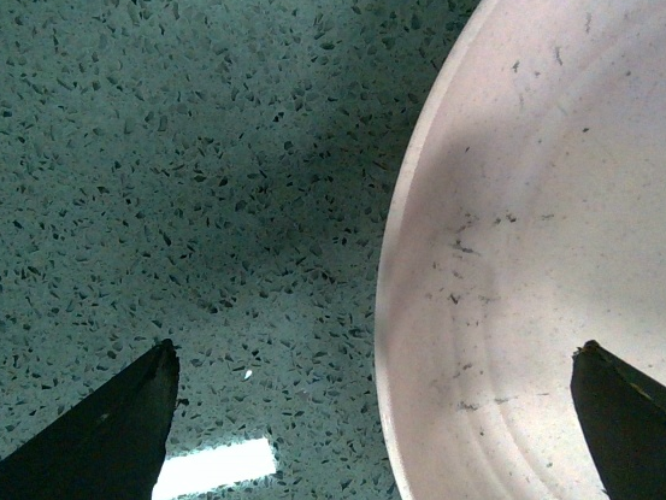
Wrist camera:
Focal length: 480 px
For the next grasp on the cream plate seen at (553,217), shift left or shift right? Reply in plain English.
To reach the cream plate seen at (553,217), the hand has to go right.
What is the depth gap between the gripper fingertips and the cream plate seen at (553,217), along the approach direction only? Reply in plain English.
Looking down the gripper's axis, the fingertips are behind the cream plate seen at (553,217) by 3.3 centimetres.
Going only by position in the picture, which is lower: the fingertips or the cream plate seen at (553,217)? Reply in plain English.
In the picture, the fingertips appear lower than the cream plate seen at (553,217).
